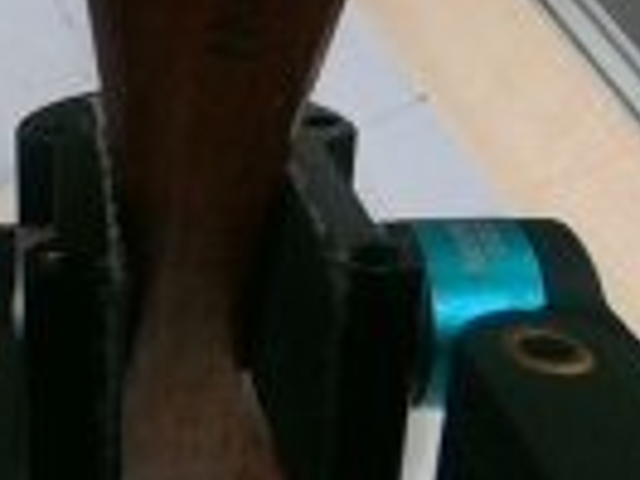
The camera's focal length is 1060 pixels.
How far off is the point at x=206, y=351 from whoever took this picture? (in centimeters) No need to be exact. Its depth is about 10 cm.
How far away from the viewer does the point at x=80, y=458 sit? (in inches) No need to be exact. I'd estimate 3 in.
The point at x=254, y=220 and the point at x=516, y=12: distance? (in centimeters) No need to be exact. Straight line: 50 cm.
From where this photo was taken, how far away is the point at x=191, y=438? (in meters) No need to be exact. The point at x=191, y=438 sits about 0.12 m away.
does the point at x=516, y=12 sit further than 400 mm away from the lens yes
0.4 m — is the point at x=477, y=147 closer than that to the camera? no
